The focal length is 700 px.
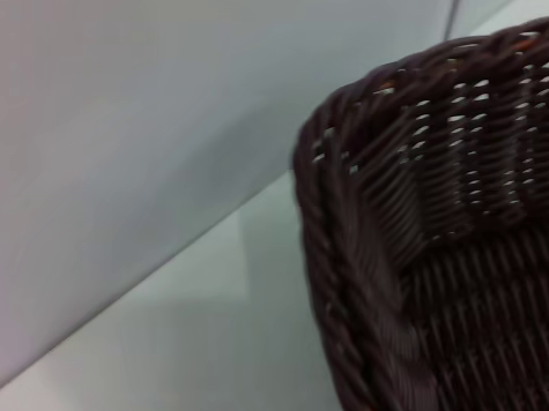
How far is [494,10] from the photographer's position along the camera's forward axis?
0.365 metres

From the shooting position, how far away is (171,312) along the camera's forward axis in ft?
1.039

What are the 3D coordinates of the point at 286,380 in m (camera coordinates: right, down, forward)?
(0.005, 0.076, 0.305)

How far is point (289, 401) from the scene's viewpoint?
30.1cm

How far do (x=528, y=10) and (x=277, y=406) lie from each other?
0.241m

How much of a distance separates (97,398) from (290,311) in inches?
3.58

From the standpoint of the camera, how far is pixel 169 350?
0.310m

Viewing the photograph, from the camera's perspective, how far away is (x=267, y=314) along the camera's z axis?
31.7cm

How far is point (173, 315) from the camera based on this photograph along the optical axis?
1.038 ft

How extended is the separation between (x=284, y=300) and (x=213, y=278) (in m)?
0.034

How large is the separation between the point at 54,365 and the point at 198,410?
0.065 metres

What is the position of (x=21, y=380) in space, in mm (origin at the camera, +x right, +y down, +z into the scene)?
(-108, 75, 305)

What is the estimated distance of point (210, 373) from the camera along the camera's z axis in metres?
0.306

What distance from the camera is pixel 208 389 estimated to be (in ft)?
0.995

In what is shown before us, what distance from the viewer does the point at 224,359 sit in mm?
309

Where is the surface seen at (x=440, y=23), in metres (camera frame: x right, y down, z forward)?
(0.079, -0.086, 0.335)
